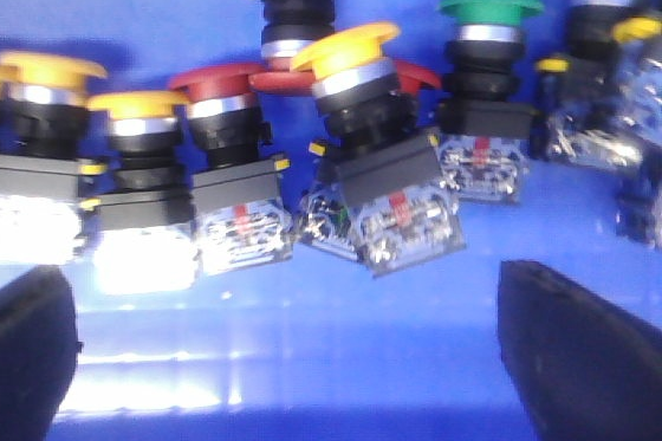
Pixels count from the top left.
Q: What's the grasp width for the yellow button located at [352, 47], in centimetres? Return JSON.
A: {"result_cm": 1.2}
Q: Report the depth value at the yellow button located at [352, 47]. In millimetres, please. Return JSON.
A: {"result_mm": 189}
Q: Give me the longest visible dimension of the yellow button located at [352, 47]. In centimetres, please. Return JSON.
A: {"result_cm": 3.8}
